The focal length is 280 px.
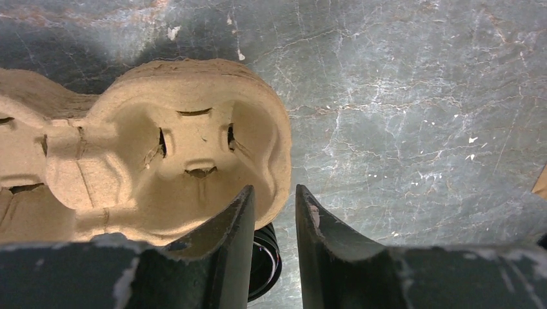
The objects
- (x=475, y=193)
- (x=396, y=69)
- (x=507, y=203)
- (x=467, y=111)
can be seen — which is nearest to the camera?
(x=396, y=69)

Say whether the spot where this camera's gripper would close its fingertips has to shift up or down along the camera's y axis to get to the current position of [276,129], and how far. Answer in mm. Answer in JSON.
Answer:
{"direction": "up", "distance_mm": 33}

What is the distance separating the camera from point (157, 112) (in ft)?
0.56

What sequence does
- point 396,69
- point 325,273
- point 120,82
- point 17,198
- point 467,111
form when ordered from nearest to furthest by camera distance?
point 325,273, point 120,82, point 17,198, point 396,69, point 467,111

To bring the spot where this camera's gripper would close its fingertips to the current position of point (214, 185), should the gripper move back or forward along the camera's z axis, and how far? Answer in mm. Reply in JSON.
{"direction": "forward", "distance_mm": 43}

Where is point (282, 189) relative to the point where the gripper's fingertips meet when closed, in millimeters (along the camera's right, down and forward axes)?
(5, 3, 25)

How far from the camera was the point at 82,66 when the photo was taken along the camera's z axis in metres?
0.18

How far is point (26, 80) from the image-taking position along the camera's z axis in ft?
0.43

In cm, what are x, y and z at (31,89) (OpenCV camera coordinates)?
(-11.4, -3.1, 12.8)

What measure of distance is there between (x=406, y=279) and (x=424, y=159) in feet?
1.01

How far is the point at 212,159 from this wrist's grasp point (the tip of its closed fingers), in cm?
6.8

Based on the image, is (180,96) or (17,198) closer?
(180,96)

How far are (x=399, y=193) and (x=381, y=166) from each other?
0.05m

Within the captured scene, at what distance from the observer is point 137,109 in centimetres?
14.5

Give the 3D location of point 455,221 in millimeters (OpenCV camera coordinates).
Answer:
(239, 89, 373)

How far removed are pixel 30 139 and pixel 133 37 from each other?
8.6 cm

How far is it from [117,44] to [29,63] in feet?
0.18

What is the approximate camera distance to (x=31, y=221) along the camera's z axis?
0.16 meters

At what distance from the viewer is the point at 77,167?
13.5cm

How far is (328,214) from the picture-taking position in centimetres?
10.1

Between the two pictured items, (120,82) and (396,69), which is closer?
(120,82)

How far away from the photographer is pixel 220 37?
0.19 meters

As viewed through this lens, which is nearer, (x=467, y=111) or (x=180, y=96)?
(x=180, y=96)

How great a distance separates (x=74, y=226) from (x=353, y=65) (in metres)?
0.22

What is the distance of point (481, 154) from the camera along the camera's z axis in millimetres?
320

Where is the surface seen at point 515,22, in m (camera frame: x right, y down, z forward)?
(0.211, -0.118, 0.246)
